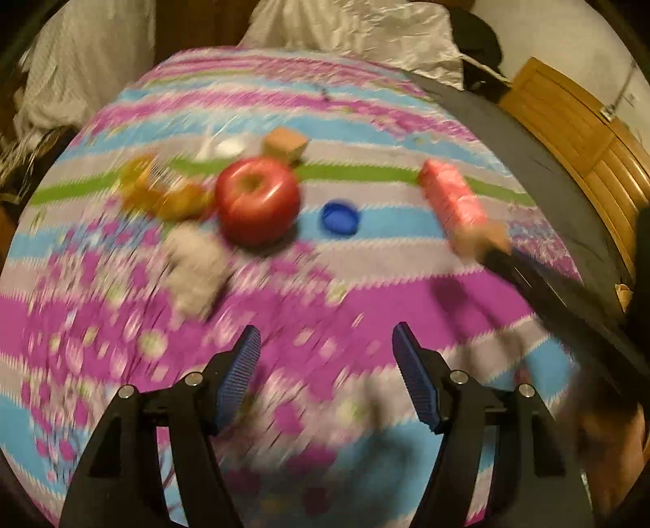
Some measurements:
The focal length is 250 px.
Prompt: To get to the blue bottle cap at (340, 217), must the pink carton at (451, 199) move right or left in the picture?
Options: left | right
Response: left

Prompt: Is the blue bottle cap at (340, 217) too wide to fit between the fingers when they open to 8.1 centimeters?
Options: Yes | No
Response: No

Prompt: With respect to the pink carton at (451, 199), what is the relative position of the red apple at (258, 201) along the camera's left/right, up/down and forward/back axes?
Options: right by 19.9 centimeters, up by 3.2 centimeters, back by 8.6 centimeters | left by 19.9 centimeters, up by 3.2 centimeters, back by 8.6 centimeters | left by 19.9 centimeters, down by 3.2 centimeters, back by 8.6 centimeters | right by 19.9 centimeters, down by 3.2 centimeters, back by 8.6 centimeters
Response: left by 19.9 centimeters, down by 3.2 centimeters, back by 8.6 centimeters

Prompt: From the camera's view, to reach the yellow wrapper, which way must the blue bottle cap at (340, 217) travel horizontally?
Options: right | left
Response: left

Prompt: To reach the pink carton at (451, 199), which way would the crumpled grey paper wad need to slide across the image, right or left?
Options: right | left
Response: right

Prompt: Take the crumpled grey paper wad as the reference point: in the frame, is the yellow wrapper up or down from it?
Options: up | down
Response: up

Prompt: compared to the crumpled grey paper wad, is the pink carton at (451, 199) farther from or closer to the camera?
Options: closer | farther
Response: farther

